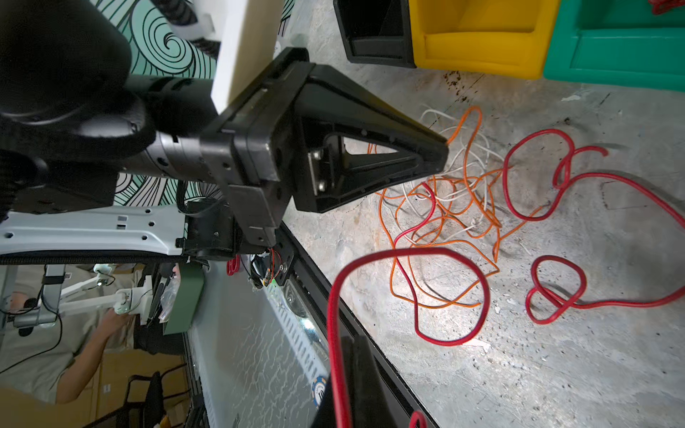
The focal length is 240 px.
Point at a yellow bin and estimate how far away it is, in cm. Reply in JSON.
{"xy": [486, 36], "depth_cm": 19.5}
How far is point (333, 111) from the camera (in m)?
0.106
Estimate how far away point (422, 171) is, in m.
0.135
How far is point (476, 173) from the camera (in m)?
0.230
